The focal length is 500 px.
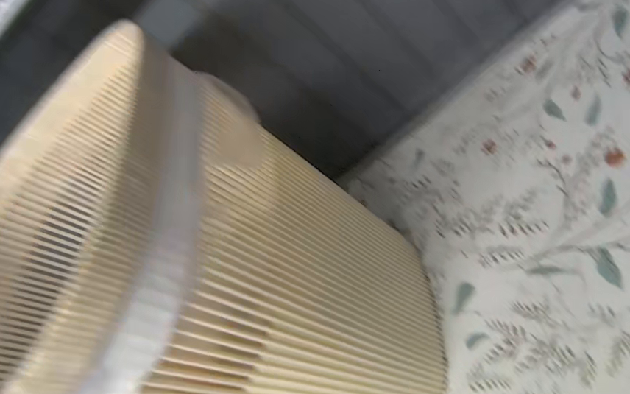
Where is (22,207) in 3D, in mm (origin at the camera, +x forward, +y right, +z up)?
(455, -220, -7)

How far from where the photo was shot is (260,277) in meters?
0.292

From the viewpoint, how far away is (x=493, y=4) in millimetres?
498

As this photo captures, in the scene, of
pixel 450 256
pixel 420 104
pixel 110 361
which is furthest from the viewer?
pixel 420 104

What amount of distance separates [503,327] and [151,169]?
0.937 ft

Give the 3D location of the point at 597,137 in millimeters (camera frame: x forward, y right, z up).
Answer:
(384, 243, 49)

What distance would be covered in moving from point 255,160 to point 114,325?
135 mm

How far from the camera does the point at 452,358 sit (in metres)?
0.415

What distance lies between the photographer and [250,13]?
19.51 inches

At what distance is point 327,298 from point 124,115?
153 mm

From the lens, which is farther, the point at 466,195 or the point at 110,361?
the point at 466,195

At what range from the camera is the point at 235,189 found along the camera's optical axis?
0.997 feet

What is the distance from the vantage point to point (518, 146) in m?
0.443

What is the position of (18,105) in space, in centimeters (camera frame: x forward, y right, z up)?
(55.3, -27.2, 8.3)

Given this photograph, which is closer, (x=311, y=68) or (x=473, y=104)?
(x=473, y=104)

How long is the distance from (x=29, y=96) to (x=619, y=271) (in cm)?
54.9

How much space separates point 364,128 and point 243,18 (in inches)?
7.37

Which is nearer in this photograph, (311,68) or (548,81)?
(548,81)

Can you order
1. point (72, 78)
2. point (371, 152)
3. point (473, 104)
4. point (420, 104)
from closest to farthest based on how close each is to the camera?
point (72, 78)
point (473, 104)
point (420, 104)
point (371, 152)

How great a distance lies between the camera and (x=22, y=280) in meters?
0.448

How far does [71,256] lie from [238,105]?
0.724 ft

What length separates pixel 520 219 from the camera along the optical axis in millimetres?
412

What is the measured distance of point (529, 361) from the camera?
1.181 feet
